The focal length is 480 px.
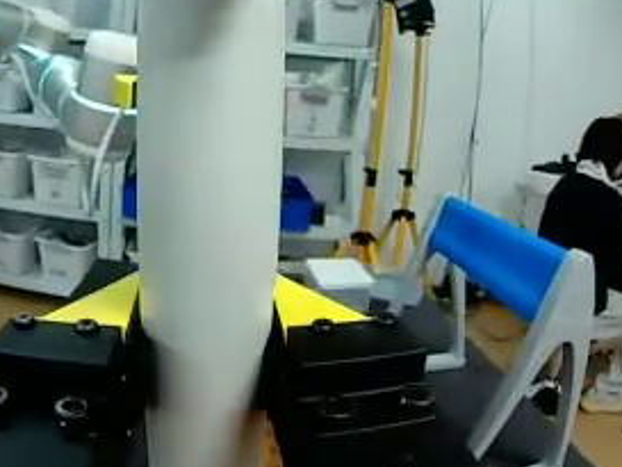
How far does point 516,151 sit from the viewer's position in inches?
114.53

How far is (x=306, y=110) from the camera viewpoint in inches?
81.74

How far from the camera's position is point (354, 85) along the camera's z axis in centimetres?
249.1

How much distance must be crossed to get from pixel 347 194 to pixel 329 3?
3.509 ft

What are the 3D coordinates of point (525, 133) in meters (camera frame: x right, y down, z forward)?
(1.421, -0.556, 2.892)

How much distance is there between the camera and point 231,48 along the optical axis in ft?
0.226

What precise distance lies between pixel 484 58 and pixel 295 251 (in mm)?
1623

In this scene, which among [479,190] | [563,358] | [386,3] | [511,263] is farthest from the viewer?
[479,190]

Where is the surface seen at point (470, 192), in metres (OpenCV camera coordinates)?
(1.001, -0.207, 2.902)

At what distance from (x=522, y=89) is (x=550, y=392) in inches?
74.47

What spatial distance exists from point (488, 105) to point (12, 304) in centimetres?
290.3

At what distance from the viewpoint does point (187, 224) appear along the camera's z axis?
0.078 metres

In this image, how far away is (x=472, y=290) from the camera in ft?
9.674

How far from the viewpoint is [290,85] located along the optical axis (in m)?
2.019

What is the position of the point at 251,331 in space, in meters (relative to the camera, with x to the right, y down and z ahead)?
(-0.010, 0.018, 0.086)

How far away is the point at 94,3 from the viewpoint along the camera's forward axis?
191.9cm

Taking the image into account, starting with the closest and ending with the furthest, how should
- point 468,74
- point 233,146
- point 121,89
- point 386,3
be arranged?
point 233,146, point 121,89, point 386,3, point 468,74

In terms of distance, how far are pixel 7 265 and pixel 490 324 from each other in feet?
8.508

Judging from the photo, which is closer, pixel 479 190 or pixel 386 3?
pixel 386 3

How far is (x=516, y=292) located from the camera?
43.6 centimetres

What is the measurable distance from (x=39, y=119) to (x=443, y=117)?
7.240 feet

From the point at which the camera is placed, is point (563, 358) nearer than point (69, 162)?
Yes

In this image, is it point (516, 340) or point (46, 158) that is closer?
point (46, 158)
